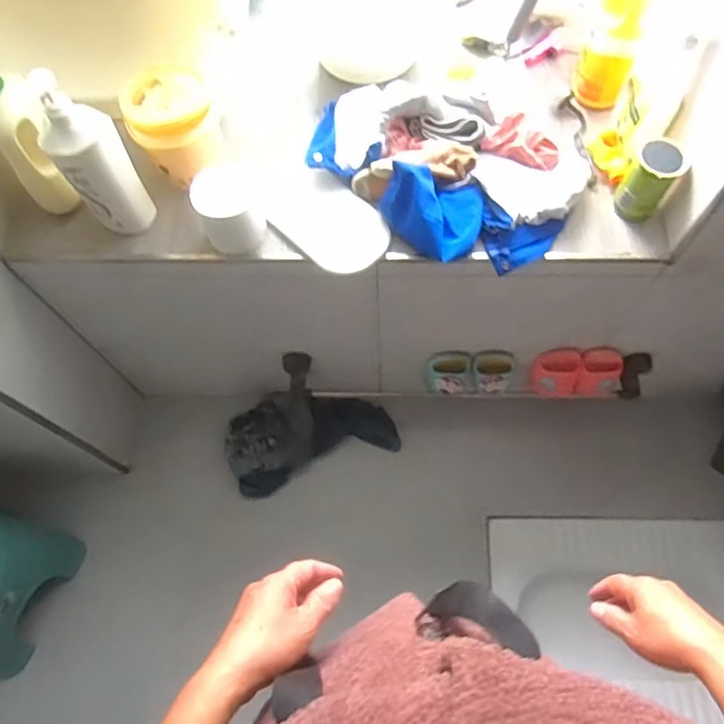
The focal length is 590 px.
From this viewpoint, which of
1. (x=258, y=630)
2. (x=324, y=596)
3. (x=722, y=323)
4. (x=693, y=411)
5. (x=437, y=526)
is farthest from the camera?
(x=437, y=526)

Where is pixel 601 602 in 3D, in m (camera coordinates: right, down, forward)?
(0.235, 0.235, 0.586)

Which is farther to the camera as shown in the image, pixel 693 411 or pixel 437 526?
pixel 437 526

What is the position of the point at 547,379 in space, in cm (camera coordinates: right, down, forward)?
(39.6, 3.5, 125.7)

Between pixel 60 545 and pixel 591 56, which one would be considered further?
pixel 60 545

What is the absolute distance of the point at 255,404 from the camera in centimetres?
153.0

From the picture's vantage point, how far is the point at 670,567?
4.493ft

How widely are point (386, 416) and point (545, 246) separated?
2.228 feet

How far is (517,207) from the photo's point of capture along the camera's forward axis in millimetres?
910

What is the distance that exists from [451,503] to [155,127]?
1.081 m

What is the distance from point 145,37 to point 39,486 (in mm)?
1044

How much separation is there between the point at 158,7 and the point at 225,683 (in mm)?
1118

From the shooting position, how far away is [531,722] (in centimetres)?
25.3

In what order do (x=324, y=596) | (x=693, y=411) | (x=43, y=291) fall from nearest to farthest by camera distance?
(x=324, y=596)
(x=43, y=291)
(x=693, y=411)

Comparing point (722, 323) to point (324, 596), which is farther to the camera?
point (722, 323)

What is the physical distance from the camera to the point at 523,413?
1.415 metres

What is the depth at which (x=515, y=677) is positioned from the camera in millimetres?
269

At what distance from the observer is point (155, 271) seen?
1.217 meters

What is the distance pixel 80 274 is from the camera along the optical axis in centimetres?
112.4

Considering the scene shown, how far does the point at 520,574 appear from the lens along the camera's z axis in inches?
55.18

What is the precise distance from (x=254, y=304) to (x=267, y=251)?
1.350 ft

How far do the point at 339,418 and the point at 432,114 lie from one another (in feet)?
2.577

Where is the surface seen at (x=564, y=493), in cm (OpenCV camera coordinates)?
(48.6, 31.2, 141.9)
